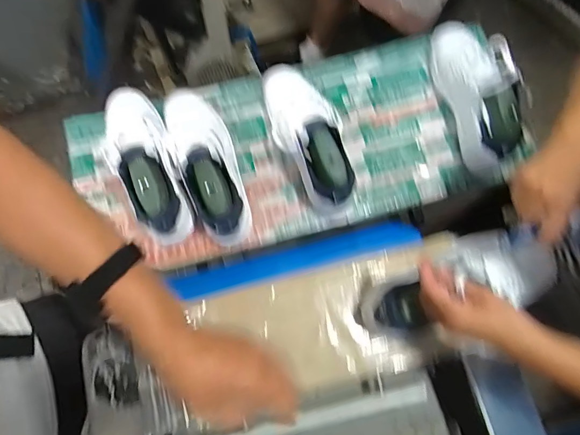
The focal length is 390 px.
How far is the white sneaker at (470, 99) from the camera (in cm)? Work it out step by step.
Edge pixels: (444, 23), (499, 166)
Real span parallel to the image plane ~ 26.6 cm
Span in the image = sqrt((499 - 444)**2 + (166 - 23)**2) = 153 px
Depth = focal length * real span / span in the image = 390 * 26.6 / 153 = 67.8 cm
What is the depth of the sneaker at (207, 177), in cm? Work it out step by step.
Edge pixels: (182, 89), (234, 245)
Real span parallel to the image plane ~ 27.2 cm
Span in the image = sqrt((234 - 182)**2 + (245 - 89)**2) = 164 px
Depth = focal length * real span / span in the image = 390 * 27.2 / 164 = 64.7 cm
